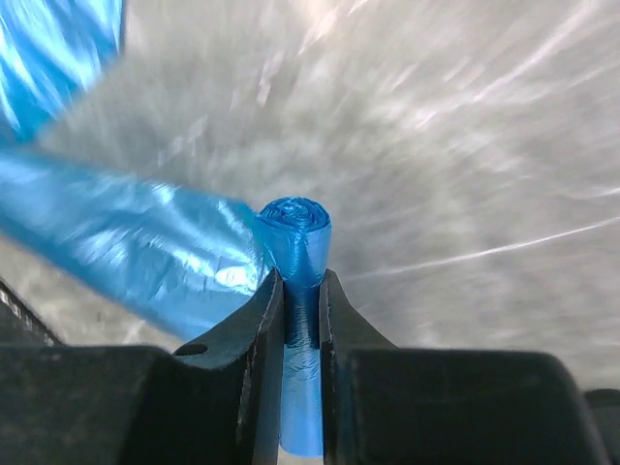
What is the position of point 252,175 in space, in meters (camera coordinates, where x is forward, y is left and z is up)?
(0.263, 0.045, 0.038)

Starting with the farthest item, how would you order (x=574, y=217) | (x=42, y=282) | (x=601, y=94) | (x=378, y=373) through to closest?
1. (x=42, y=282)
2. (x=574, y=217)
3. (x=601, y=94)
4. (x=378, y=373)

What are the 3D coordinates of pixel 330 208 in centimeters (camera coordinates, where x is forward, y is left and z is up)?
(26.7, -1.0, 1.5)

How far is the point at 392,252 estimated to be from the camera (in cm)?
27.3

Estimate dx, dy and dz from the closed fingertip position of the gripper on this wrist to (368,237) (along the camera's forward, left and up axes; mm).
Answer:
(122, -42, 13)

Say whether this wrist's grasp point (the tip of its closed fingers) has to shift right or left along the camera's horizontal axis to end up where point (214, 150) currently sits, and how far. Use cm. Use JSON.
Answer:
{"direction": "left", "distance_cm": 6.5}

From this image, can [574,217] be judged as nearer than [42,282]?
Yes

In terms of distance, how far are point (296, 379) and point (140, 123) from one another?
206mm

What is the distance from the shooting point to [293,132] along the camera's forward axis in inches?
9.96

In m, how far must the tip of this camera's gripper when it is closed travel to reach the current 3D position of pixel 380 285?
0.144

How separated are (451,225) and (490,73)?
100 millimetres

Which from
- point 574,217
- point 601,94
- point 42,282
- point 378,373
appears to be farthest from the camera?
point 42,282

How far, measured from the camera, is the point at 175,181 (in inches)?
10.52

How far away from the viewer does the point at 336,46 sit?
0.236m

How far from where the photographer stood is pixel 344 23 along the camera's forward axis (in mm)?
232

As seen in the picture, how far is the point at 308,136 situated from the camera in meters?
0.253

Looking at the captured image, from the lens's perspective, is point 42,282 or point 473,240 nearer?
point 473,240

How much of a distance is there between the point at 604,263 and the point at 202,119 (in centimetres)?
29.7

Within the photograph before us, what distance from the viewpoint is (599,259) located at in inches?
10.51

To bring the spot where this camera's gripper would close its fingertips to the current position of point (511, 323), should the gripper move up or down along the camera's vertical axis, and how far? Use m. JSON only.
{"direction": "down", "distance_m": 0.051}

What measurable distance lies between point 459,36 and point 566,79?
0.238ft

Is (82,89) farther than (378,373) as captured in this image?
Yes

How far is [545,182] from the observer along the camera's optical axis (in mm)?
253

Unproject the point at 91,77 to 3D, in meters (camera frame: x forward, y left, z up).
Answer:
(0.250, 0.150, 0.101)

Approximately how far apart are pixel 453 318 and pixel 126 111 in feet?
0.904

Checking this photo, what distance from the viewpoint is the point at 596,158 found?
24.7 cm

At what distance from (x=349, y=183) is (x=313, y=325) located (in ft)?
0.480
